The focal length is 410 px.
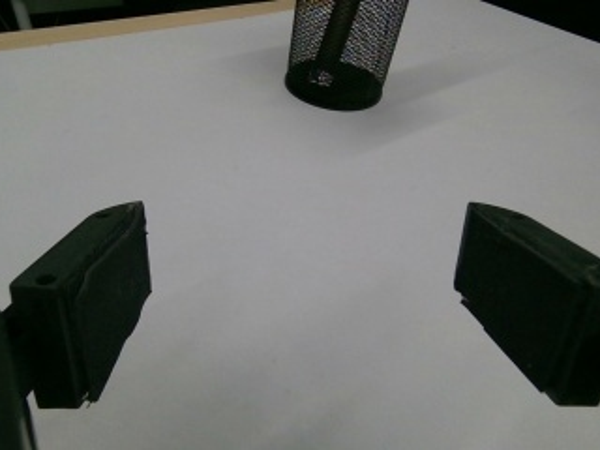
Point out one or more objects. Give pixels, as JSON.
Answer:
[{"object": "mesh cup", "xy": [344, 47]}]

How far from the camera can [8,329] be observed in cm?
6.6

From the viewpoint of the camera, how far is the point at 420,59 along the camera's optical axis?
0.425 m

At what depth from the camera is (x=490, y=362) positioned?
0.595 feet

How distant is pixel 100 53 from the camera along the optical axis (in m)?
0.344

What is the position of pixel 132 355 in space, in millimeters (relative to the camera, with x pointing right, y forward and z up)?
(-67, 157, -52)

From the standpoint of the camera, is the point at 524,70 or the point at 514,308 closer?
the point at 514,308

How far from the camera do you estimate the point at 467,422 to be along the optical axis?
0.160m

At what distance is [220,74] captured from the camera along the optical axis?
344 mm

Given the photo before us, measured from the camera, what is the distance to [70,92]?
0.290 m

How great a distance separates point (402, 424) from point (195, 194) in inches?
6.09

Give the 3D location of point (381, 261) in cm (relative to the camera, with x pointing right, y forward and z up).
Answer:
(4.2, 21.4, -1.9)

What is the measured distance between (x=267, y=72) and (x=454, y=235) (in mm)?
219

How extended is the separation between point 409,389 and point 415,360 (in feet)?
0.045

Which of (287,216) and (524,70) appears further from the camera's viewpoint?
(524,70)

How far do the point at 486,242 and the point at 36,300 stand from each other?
9.1 cm

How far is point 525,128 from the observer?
346mm

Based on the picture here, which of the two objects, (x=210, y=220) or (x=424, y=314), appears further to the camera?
(x=210, y=220)
